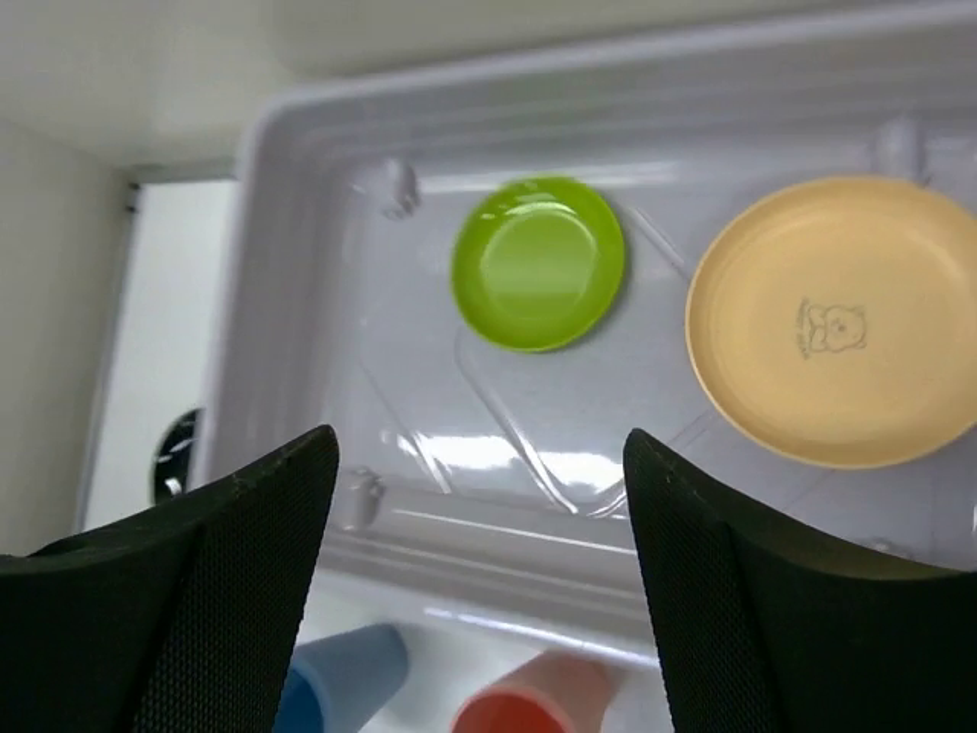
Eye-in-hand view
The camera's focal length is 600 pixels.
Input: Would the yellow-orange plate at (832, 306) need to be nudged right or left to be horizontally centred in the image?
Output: left
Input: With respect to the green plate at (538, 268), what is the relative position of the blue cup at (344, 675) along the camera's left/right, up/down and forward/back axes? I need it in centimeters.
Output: left: 14.4 centimeters, down: 30.5 centimeters and back: 8.1 centimeters
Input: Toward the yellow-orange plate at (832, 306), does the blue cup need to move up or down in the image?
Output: up
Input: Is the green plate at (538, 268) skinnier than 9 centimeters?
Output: nope
